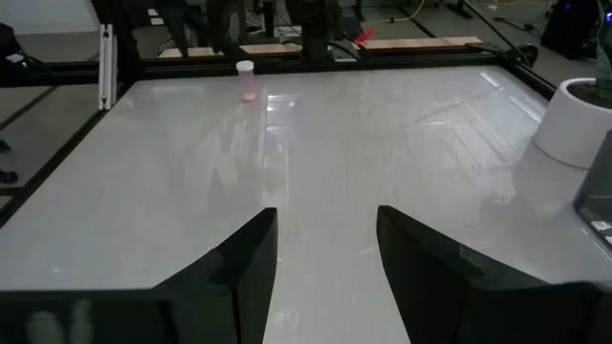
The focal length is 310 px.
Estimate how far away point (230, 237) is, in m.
0.081
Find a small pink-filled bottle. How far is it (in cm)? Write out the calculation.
Pixel: (245, 66)
Edge pixels: (244, 60), (248, 101)
Size in pixels = sqrt((248 - 244)^2 + (101 - 60)^2) = 41 px
Actual size: about 6.4 cm
Distance from the camera = focal length * actual size / size in pixels = 310 * 6.4 / 41 = 48.4 cm
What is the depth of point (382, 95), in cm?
52.3
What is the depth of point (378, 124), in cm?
45.3
